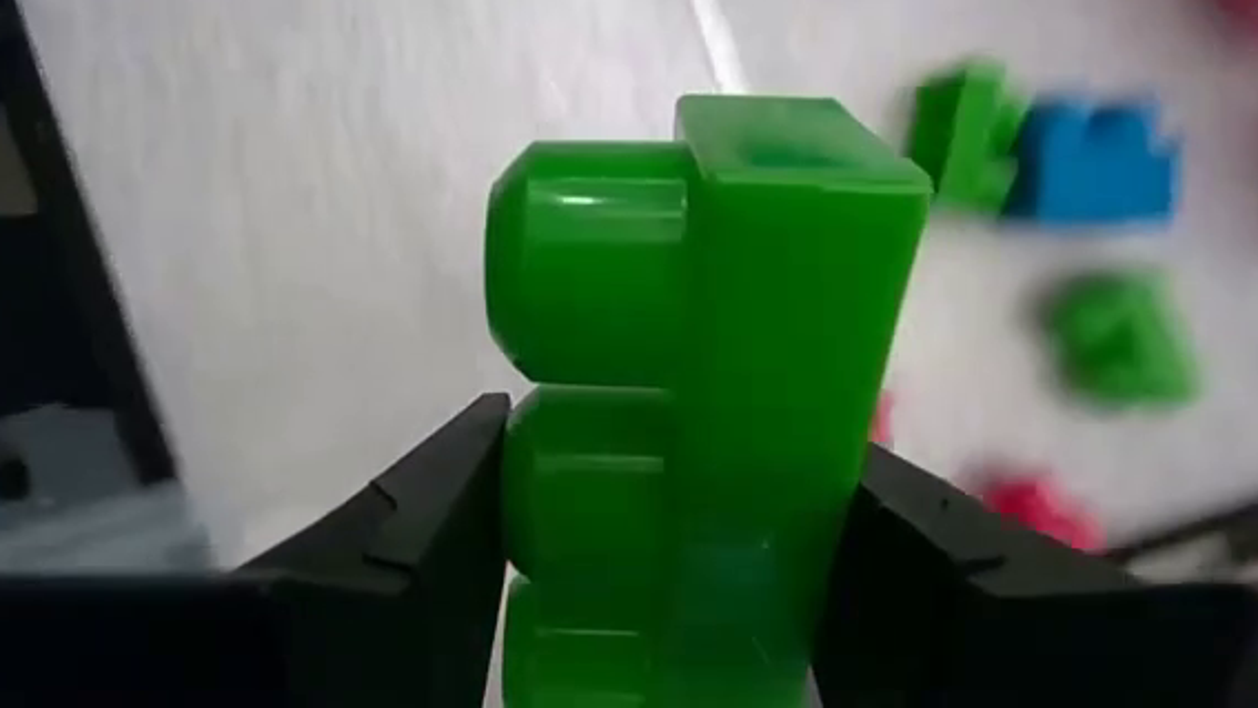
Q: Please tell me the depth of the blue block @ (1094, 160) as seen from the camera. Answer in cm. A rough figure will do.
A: Roughly 31 cm.
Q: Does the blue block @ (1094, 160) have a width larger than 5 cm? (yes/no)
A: Yes.
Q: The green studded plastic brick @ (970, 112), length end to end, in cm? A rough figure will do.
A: Roughly 6 cm.
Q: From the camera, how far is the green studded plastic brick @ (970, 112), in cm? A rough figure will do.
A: Roughly 31 cm.
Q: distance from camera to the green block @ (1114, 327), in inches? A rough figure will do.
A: Roughly 13 in.
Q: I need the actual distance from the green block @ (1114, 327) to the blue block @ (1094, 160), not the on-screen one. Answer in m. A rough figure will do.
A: Roughly 0.08 m.
